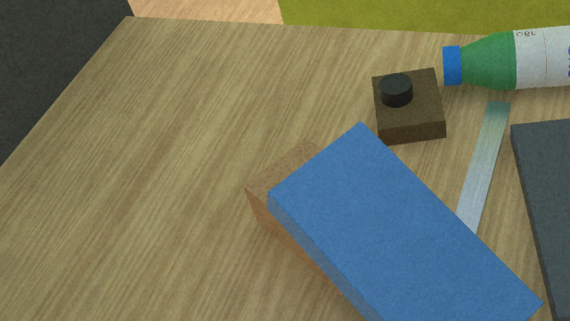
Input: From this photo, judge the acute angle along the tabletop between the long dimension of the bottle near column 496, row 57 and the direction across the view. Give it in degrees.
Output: ~7°
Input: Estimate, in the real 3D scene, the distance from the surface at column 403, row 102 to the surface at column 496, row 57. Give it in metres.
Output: ~0.074 m
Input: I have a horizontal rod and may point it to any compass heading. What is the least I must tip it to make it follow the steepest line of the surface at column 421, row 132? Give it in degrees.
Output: ~90°
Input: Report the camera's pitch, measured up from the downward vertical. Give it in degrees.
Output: ~45°
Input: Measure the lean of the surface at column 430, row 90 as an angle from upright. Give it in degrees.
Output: ~90°
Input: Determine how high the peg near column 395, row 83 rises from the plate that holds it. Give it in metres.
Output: ~0.013 m
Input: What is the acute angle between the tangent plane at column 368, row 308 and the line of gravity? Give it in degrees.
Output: ~1°
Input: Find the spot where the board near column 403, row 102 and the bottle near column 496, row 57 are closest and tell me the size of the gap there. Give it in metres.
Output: ~0.005 m
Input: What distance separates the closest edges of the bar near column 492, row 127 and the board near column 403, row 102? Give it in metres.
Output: ~0.023 m
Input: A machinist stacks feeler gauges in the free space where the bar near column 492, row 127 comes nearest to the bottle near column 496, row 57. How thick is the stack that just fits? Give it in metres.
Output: ~0.009 m
